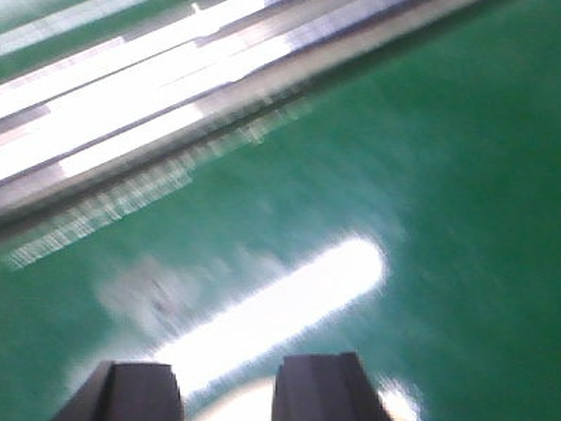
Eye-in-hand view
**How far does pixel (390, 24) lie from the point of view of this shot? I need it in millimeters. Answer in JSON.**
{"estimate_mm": 323}

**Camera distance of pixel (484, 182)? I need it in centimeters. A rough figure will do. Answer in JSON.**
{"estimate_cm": 27}

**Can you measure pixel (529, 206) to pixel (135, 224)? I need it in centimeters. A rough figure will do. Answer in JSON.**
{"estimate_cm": 15}

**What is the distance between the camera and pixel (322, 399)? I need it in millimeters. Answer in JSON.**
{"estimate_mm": 92}

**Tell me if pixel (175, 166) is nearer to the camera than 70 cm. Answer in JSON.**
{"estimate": true}

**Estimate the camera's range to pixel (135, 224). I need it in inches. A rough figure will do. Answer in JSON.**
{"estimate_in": 10}

